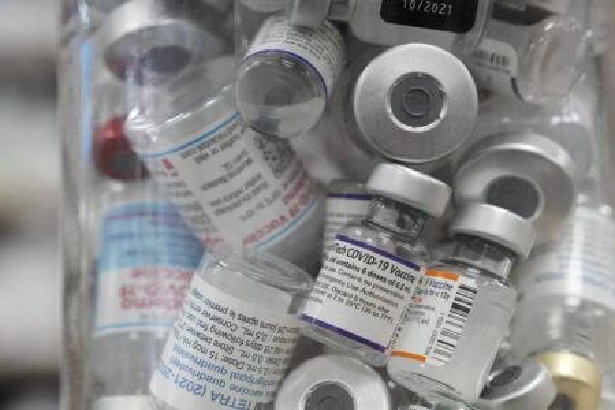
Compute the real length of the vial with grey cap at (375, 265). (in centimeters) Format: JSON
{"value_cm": 3.2}
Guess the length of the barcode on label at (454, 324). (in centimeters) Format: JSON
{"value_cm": 1.3}
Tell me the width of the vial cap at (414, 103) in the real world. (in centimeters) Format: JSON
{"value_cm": 2.0}
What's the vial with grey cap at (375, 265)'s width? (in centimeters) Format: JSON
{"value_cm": 1.5}
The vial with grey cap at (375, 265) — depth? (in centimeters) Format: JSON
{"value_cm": 26.3}
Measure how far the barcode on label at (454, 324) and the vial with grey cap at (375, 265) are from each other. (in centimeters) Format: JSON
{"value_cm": 1.7}
